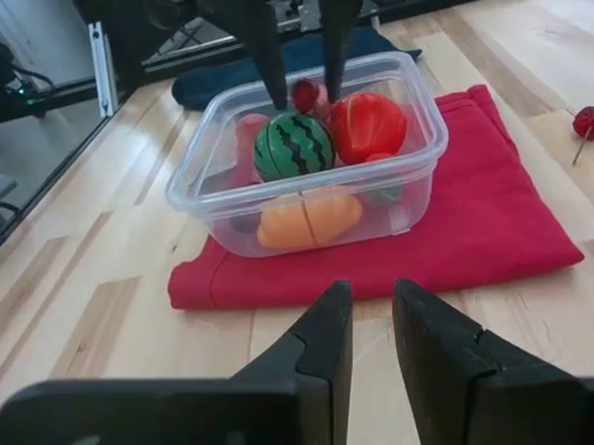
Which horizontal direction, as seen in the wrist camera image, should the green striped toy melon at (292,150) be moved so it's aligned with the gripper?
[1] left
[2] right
[2]
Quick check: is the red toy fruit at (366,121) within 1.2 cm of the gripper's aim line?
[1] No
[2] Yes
[1]
